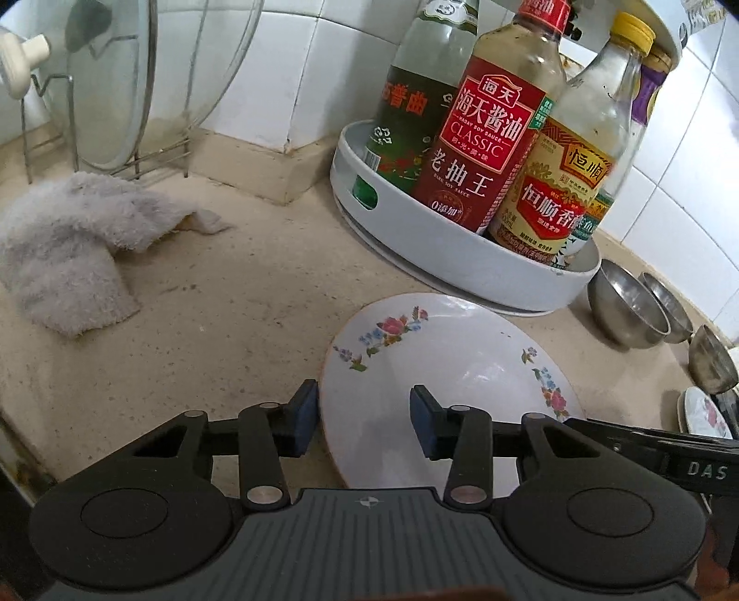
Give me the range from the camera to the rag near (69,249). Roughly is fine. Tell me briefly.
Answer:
Its depth is about 13 cm.
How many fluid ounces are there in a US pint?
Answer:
16 fluid ounces
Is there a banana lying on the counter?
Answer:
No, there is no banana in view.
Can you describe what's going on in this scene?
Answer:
A black gripper is reaching toward a floral plate on a beige kitchen counter. Behind it are a round tray of sauce bottles, some metal bowls and a crumpled cloth, with a glass lid in a wire rack at the left. White tiles cover the wall.
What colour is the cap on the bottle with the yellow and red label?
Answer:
Yellow
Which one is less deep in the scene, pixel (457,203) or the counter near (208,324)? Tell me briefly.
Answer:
The counter near (208,324) is closer.
